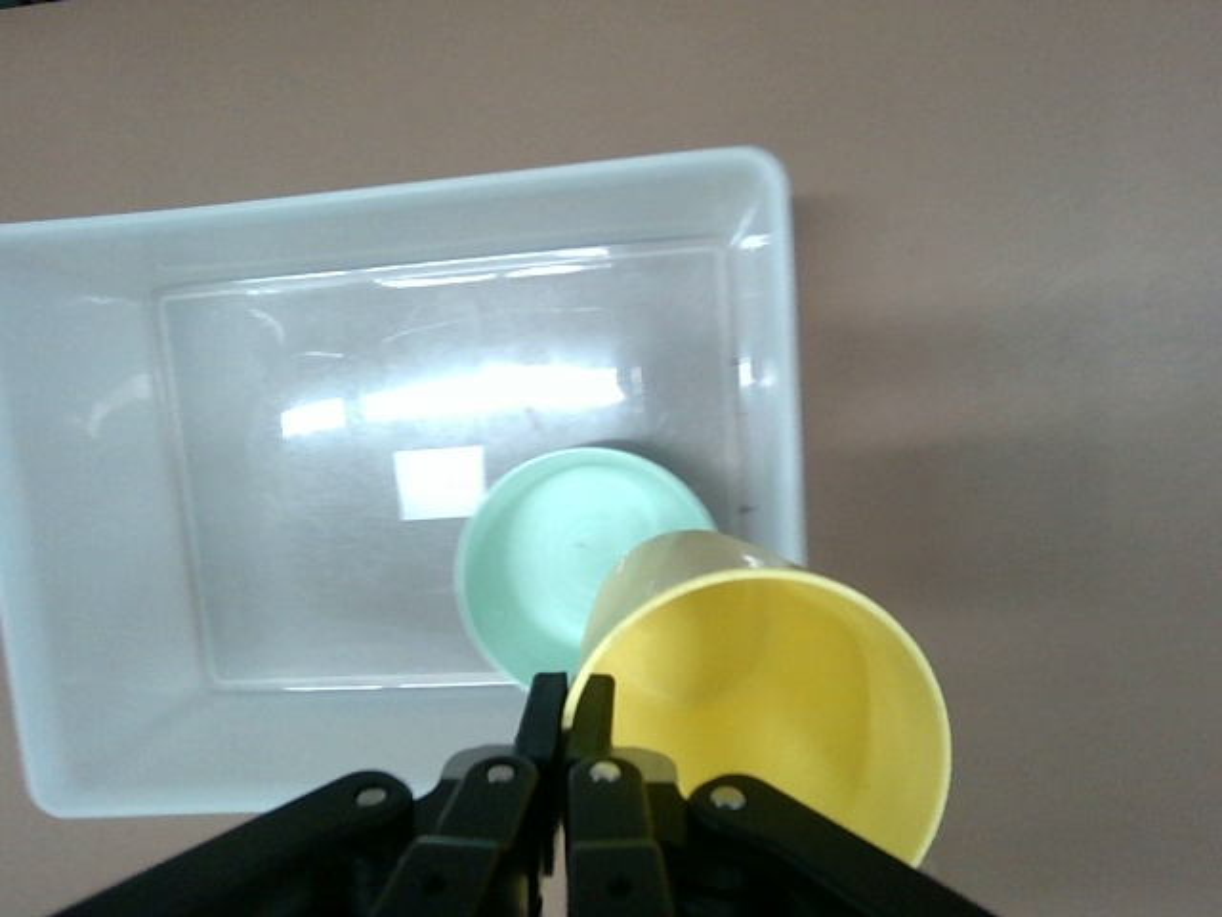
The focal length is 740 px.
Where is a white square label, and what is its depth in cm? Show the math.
Pixel: (440, 480)
Edge pixels: (397, 487), (483, 480)
Apparent span = sqrt((483 - 397)^2 + (487 - 480)^2) = 86 px
True span ≈ 4.5 cm
Distance = focal length * true span / apparent span = 740 * 4.5 / 86 = 38.7 cm
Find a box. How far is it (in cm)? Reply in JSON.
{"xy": [94, 476], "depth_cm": 34.3}
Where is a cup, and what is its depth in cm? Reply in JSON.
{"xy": [766, 690], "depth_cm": 22.0}
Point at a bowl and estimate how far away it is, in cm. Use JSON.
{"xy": [552, 553], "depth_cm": 37.3}
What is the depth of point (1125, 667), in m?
0.359
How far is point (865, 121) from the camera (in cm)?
33.9
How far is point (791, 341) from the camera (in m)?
0.259
